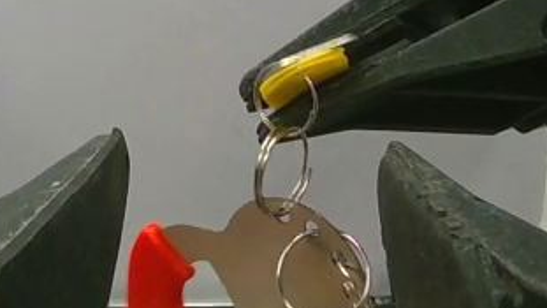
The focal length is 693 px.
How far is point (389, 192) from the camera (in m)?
0.13
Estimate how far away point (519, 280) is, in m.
0.07
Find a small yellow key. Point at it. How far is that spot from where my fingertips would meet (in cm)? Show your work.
Where the fingertips would meet: pixel (248, 159), depth ≈ 14.9 cm
Small yellow key: pixel (300, 70), depth ≈ 17.0 cm
Forward = object depth − fingertip depth = 17.0 − 14.9 = 2.1 cm
Right of the fingertips ≈ 1.3 cm
Down from the fingertips ≈ -1.9 cm
Distance = √(forward² + right² + down²) = √(2.1² + 1.3² + (-1.9)²) = 3.1 cm
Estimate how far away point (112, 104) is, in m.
0.73
